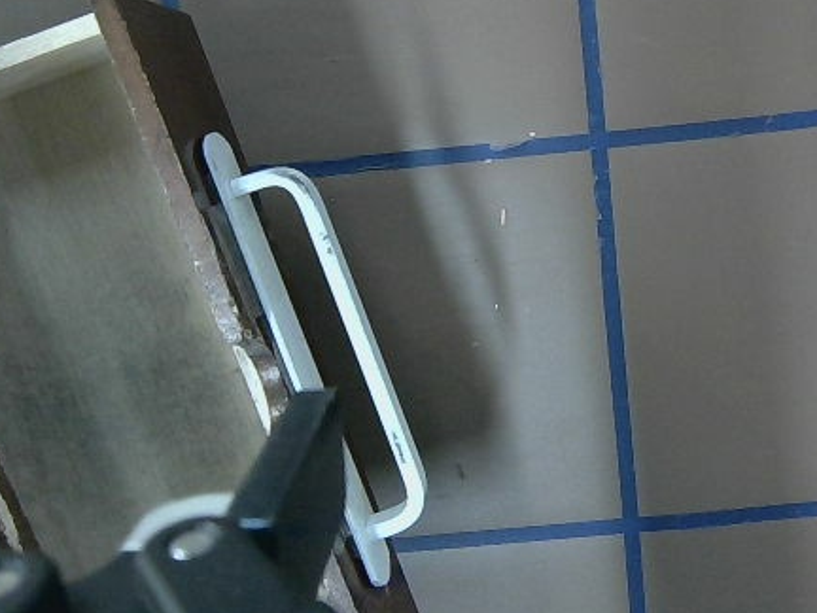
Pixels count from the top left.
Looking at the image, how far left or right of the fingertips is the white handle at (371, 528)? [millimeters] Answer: 85 mm to the left
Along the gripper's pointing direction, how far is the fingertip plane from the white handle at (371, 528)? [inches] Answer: approximately 7.4 in
